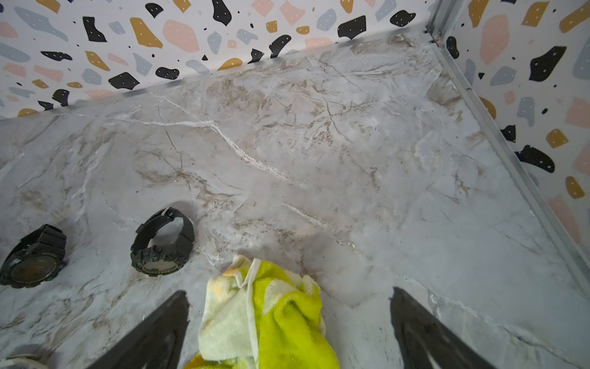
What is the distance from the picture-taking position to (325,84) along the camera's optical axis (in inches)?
14.65

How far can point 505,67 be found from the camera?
1.034 feet

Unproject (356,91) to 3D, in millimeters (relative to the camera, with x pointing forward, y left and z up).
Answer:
(357, -114, 148)

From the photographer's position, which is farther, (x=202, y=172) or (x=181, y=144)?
(x=181, y=144)

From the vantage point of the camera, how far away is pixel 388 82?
35.5 cm

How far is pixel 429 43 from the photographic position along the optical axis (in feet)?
1.241

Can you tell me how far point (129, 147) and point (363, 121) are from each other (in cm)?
41.4

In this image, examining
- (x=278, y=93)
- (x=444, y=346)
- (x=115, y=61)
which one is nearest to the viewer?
(x=444, y=346)

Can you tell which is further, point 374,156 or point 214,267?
point 374,156

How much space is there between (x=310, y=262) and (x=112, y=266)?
0.914ft

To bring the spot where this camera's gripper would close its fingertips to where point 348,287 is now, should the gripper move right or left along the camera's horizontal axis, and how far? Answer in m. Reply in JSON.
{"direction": "right", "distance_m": 0.067}

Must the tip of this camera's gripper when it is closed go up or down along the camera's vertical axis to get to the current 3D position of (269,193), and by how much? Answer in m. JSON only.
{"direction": "up", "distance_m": 0.037}

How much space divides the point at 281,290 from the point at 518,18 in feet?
1.501

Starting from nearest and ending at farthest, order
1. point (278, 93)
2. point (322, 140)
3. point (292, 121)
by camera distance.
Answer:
point (322, 140) → point (292, 121) → point (278, 93)

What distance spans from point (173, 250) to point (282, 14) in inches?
16.24

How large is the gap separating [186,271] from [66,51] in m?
0.464

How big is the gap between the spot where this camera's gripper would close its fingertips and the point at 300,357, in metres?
0.125

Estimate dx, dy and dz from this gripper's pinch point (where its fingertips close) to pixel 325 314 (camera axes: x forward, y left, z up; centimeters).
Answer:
(13.8, -3.9, -8.7)

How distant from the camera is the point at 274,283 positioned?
0.632 feet

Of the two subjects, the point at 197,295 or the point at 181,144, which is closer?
the point at 197,295

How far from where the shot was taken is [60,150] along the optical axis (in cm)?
40.0

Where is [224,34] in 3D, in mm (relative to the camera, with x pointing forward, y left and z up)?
(403, 129, 271)

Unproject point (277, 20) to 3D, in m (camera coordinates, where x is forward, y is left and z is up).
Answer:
(0.393, 0.025, 0.289)

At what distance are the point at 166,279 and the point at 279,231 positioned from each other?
16.1 cm

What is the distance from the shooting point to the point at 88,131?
16.23 inches

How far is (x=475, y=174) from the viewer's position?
0.272 meters

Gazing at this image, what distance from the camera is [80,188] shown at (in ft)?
1.165
